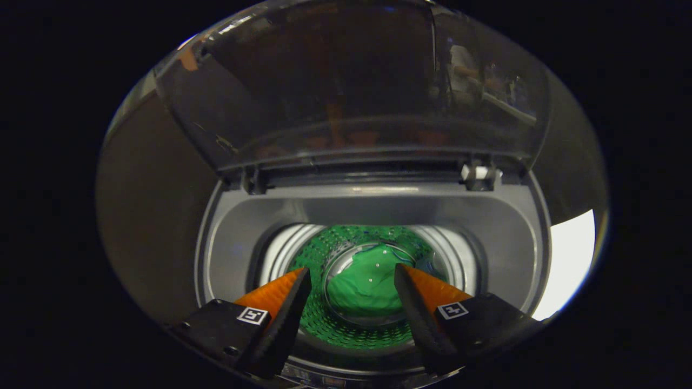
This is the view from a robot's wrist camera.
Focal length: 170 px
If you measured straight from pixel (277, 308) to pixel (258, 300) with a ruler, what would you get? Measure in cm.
1.8 centimeters
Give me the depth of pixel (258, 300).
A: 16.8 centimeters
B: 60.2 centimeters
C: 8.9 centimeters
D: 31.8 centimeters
C
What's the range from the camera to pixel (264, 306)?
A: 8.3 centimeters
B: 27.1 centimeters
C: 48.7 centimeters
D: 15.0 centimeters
A
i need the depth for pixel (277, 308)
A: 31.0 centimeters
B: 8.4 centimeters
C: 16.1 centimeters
B
